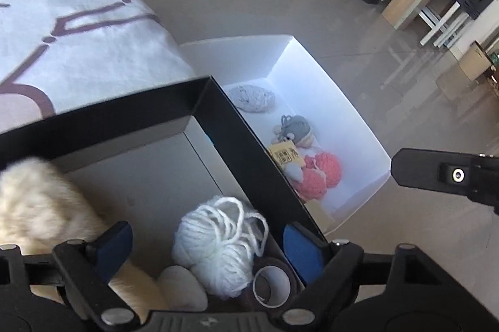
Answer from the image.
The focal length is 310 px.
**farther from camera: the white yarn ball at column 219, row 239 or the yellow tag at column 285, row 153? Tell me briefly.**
Farther: the yellow tag

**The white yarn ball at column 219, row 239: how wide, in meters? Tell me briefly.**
Close to 0.048 m.

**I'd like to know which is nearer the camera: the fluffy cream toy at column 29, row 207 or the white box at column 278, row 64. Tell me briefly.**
The nearer one is the fluffy cream toy.

